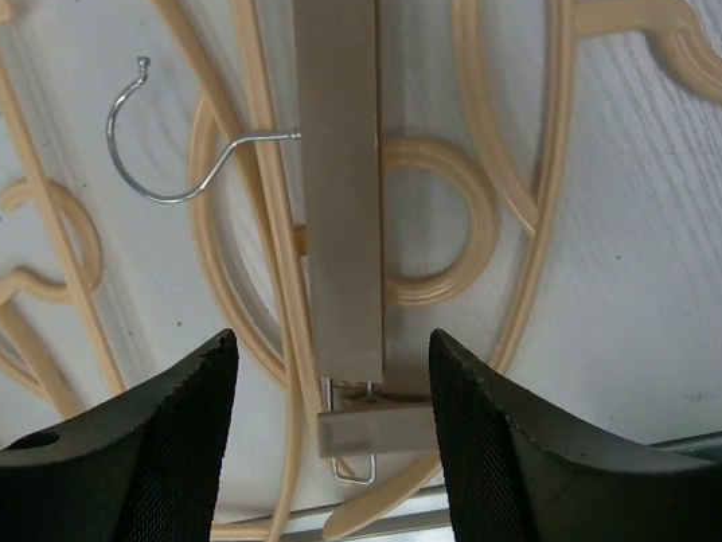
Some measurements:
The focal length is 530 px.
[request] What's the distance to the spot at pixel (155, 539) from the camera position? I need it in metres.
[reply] 0.083
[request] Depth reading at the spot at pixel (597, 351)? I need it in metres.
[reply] 0.201
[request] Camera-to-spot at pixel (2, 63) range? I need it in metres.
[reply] 0.231
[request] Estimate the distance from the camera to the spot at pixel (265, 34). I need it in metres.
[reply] 0.193
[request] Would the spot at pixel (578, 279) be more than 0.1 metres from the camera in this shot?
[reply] Yes.
